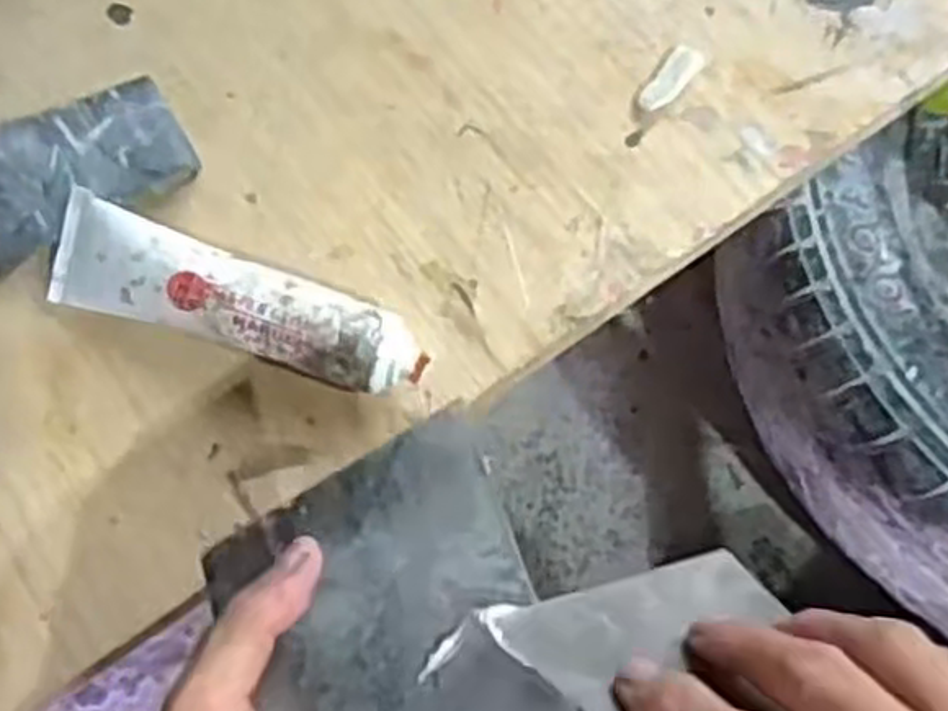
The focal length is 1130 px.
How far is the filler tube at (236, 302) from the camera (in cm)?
48.4
